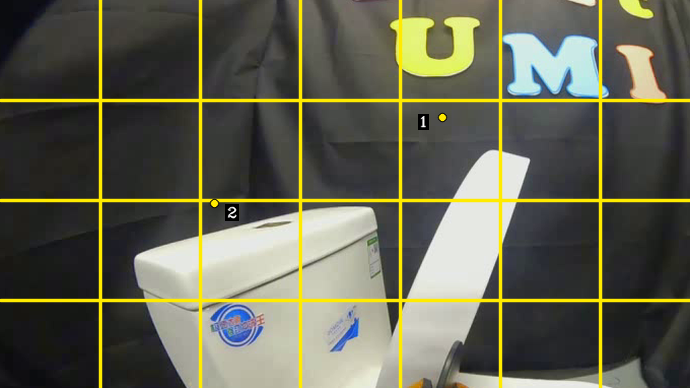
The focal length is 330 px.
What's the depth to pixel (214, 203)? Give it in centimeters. The camera sees pixel (214, 203) at a depth of 91 cm.
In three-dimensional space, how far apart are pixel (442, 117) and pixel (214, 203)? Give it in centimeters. The distance from pixel (442, 117) to pixel (214, 203) is 74 cm.
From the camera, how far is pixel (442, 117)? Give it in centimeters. Pixel (442, 117) appears at a camera distance of 99 cm.
